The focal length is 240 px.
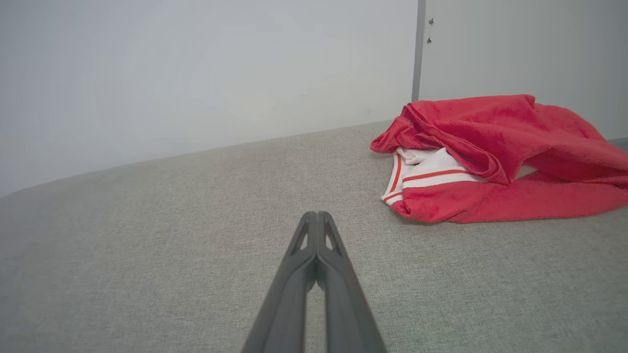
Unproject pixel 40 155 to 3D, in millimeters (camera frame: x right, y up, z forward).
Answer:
(-737, 57, 624)

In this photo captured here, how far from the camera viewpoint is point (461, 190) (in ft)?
0.68

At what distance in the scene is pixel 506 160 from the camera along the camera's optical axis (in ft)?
0.68

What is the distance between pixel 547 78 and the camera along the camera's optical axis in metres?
0.59

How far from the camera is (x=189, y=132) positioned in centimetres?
60.3

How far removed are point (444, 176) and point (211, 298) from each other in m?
0.22

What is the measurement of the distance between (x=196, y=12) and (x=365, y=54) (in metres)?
0.35

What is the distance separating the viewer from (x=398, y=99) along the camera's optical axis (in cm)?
57.6

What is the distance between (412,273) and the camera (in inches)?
7.16

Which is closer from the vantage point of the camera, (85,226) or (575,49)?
(85,226)

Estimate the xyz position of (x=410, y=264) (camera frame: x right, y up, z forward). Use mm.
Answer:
(76, -69, 188)

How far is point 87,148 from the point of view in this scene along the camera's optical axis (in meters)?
0.62

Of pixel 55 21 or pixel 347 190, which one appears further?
pixel 55 21

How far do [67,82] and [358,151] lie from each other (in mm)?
666

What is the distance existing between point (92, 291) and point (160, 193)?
0.14 meters

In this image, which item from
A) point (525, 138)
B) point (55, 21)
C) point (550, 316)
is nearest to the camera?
point (550, 316)

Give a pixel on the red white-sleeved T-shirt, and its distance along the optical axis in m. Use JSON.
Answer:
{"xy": [495, 162], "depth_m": 0.207}

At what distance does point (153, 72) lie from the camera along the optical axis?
0.52 metres
